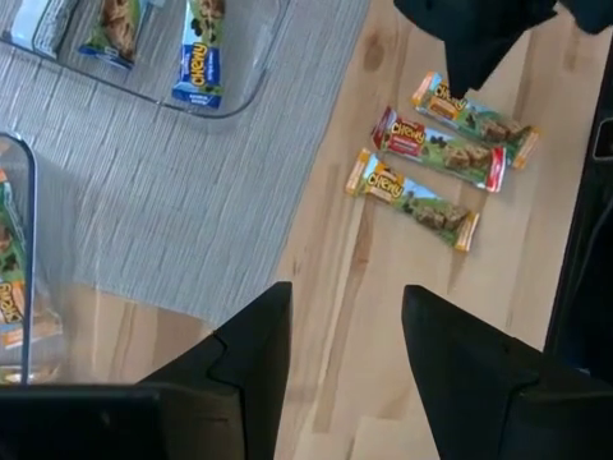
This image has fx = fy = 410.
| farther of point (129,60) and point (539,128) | point (539,128) |
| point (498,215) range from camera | 41.6cm |
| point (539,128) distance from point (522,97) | 3.6cm |
